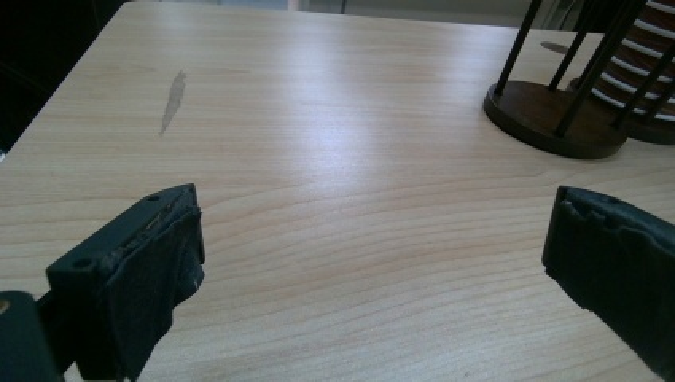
### How far off is the spot at pixel (150, 80) from the spot at pixel (421, 280)?
A) 24.0 centimetres
B) 11.7 centimetres
A

### How far off is the spot at pixel (112, 126) from the spot at pixel (303, 312)?
A) 10.9 centimetres
B) 16.8 centimetres
B

### How far off is the spot at pixel (222, 140) from the spot at pixel (363, 147)?
A) 4.7 centimetres
B) 8.9 centimetres
B

### Of the spot at pixel (370, 315) and the spot at pixel (363, 147), which has the smaller depth?
A) the spot at pixel (363, 147)
B) the spot at pixel (370, 315)
B

### How far does the spot at pixel (222, 140) lie from the point of view of this shot?
A) 21.1 centimetres
B) 6.3 centimetres
C) 38.8 centimetres
D) 11.5 centimetres
A

